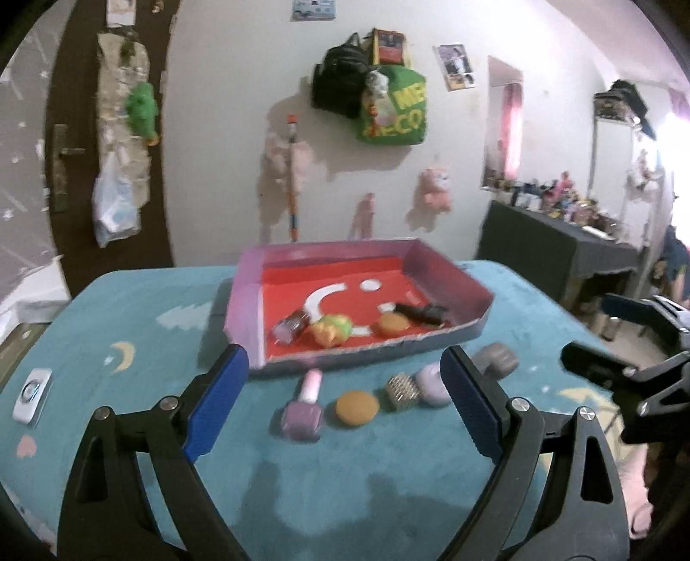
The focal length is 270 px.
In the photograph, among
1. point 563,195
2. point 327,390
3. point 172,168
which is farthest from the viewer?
point 563,195

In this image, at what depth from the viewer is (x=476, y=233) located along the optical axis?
150.6 centimetres

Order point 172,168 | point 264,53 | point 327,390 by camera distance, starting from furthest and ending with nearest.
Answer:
1. point 172,168
2. point 264,53
3. point 327,390

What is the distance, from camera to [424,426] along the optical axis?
0.700 feet

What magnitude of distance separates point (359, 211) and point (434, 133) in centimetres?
59.2

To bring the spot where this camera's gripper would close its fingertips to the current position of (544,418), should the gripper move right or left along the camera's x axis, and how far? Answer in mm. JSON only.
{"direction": "right", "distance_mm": 63}

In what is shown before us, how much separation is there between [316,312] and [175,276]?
0.31 m

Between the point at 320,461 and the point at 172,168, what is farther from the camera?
the point at 172,168

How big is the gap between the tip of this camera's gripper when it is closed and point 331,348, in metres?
0.19

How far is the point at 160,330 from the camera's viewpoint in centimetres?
30.8

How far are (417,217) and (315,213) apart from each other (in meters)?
0.55

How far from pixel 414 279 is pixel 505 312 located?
17.8 cm

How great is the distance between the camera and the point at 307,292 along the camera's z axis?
0.42 meters

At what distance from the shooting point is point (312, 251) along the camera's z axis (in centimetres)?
44.8

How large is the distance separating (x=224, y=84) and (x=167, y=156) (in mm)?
463

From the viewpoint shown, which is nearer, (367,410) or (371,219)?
(367,410)

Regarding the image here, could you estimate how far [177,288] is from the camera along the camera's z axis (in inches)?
16.37

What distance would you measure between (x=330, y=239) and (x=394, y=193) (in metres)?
0.42

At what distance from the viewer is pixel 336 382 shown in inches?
10.37

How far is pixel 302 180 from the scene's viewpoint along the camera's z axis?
1.14 meters

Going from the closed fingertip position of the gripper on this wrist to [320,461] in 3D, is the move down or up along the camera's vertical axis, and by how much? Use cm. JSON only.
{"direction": "down", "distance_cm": 11.9}

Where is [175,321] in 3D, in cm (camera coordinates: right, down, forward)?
(-24.5, 6.7, 33.1)

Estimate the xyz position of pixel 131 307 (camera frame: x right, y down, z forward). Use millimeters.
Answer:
(-360, 55, 347)

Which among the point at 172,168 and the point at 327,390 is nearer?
the point at 327,390

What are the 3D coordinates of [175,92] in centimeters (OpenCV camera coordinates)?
(-83.0, -90.5, 89.2)

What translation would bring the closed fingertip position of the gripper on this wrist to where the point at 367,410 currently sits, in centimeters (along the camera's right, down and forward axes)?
(2.3, 8.6, 8.6)

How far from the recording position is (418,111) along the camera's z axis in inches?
38.89
